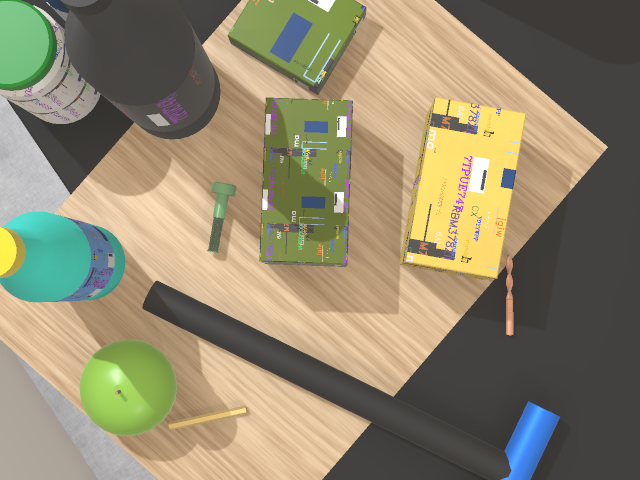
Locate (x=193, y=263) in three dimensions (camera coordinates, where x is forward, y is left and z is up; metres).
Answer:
(0.816, 0.100, -0.019)

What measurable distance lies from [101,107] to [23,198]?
91.4 cm

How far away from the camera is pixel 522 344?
0.810 meters

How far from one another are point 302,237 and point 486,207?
0.435ft

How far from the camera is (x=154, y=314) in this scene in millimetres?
798

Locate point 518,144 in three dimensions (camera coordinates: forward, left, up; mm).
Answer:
(738, -142, 68)

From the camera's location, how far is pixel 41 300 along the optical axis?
0.675 m

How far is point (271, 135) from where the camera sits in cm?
74.3

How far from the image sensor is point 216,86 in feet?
2.609

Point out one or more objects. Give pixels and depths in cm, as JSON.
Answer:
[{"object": "box", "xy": [298, 36], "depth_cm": 79.5}]

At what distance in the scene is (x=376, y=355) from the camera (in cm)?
81.1

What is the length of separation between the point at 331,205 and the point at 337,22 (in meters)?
0.153

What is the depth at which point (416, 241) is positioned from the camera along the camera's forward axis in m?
0.735

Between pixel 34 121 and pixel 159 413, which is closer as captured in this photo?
pixel 159 413

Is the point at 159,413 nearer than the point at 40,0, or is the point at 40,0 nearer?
the point at 159,413

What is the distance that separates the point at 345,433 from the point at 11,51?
37.6 centimetres

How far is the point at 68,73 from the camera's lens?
0.724 metres
